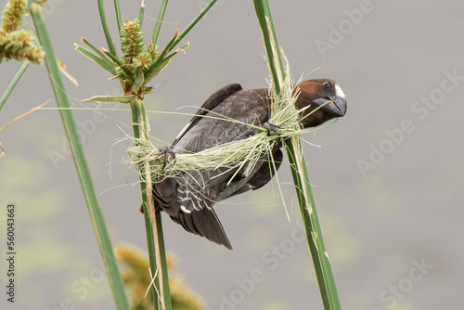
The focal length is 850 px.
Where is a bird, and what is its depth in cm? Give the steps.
Position in the image: (222, 131)
Opposite edges: (166, 213), (329, 79)
Span in pixels = √((329 - 166)² + (213 - 79)²) = 211 px
Actual span ≈ 12.7 cm
Depth = focal length · actual span / span in pixels = 850 · 12.7 / 211 = 51.2 cm
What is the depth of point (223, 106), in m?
0.527
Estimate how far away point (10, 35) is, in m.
0.300
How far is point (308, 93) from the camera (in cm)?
53.0
